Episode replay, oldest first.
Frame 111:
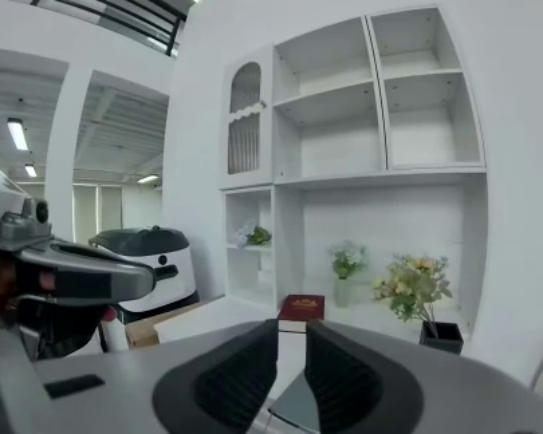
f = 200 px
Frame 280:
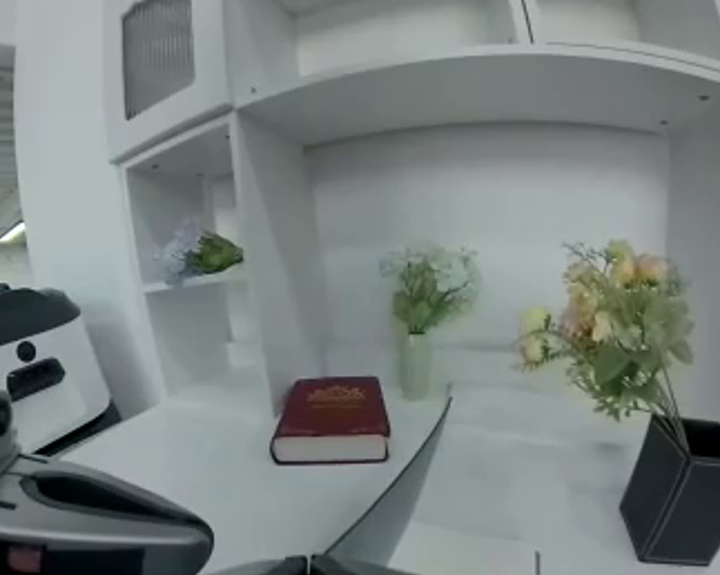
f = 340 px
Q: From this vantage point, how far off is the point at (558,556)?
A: The camera is 235 mm from the point at (558,556).
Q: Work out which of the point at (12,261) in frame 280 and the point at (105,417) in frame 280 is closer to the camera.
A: The point at (105,417) in frame 280 is nearer the lens.
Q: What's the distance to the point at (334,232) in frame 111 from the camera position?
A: Its depth is about 885 mm.
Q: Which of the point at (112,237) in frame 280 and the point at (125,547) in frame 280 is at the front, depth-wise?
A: The point at (125,547) in frame 280 is closer to the camera.
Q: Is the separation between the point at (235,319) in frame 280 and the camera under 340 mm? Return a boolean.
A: False
